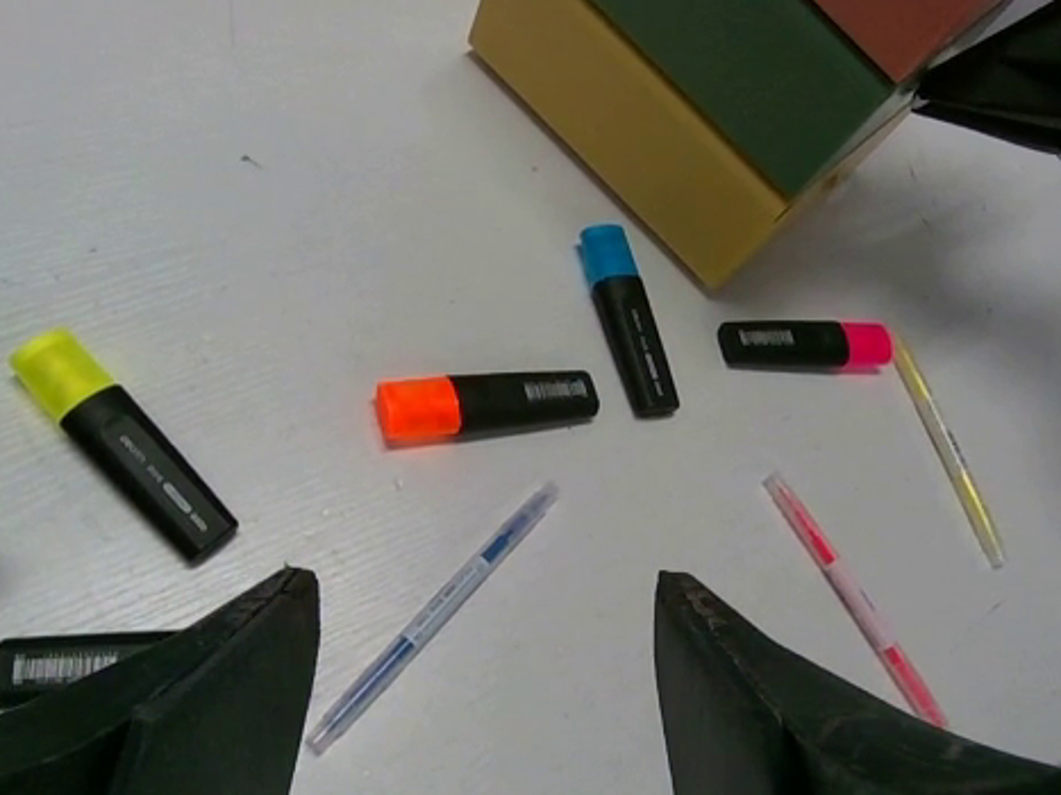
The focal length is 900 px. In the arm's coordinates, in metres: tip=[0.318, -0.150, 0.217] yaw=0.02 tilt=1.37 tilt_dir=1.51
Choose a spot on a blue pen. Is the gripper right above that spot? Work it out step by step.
Blue pen: pixel (435, 614)
Spot straight below the gripper: (305, 779)
Gap right in the image ≈ 0.044 m
Gap up in the image ≈ 0.066 m
Image right, in the arm's axes = (cos(yaw), sin(yaw)) = (cos(0.02), sin(0.02)) = (1.000, 0.020)
Image up, in the arm's axes = (-sin(yaw), cos(yaw)) = (-0.020, 1.000)
Move = gap right × image right + gap up × image up = 0.044 × (1.000, 0.020) + 0.066 × (-0.020, 1.000) = (0.043, 0.067) m
New position = tip + move = (0.318, -0.150) + (0.043, 0.067) = (0.361, -0.083) m
Length of the move = √(0.043² + 0.067²) = 0.080 m
Lined up (within 0.02 m)? 0.080 ≥ 0.02, so no
